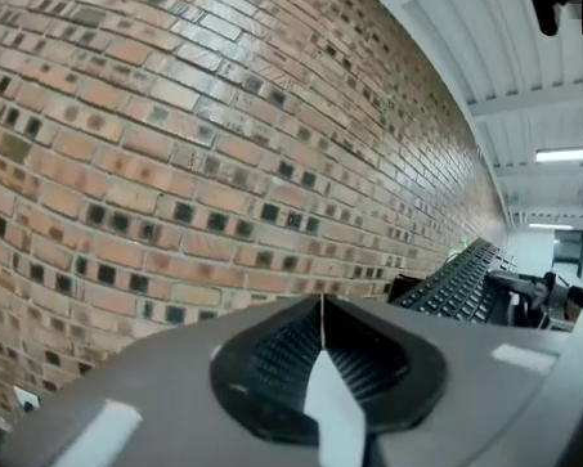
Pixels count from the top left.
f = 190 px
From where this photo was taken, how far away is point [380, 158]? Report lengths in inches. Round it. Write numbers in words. Twenty-six inches.
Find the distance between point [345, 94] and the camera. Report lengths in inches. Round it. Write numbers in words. Twenty-two inches.
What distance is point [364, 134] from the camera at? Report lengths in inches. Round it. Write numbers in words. Twenty-four inches.
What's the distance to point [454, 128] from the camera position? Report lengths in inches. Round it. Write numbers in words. Forty-one inches.
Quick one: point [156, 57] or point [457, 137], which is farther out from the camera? Point [457, 137].
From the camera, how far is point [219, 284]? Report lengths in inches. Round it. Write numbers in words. Nineteen inches.
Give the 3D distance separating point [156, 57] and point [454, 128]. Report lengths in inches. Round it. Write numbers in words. Seventy inches.
